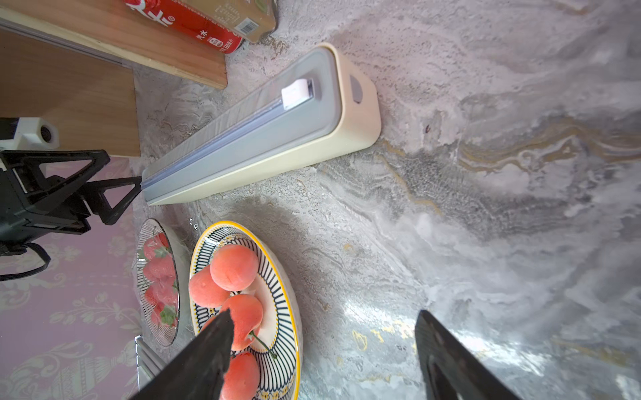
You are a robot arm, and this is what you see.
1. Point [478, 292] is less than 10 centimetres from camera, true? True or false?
False.
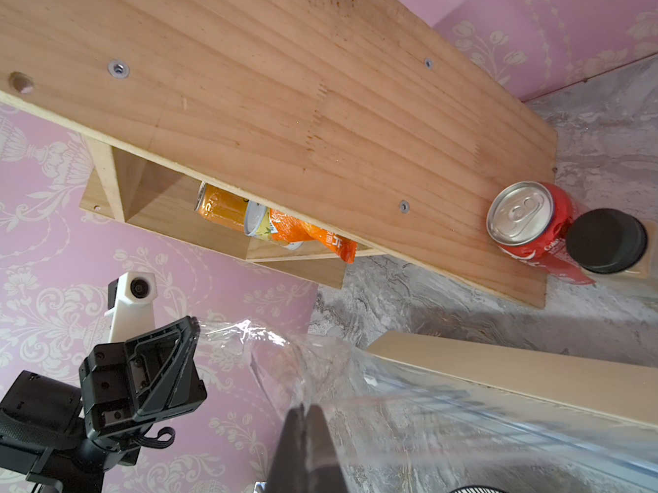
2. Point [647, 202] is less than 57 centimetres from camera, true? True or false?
True.
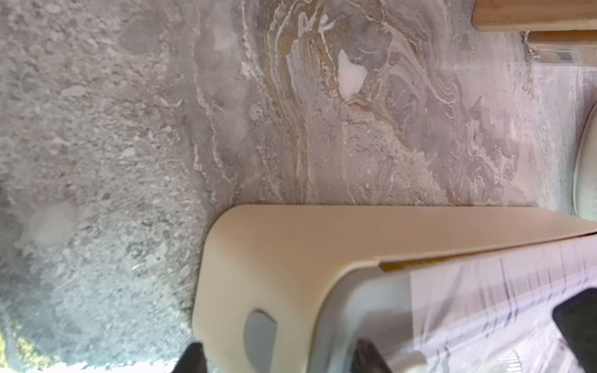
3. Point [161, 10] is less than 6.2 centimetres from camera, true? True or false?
False.
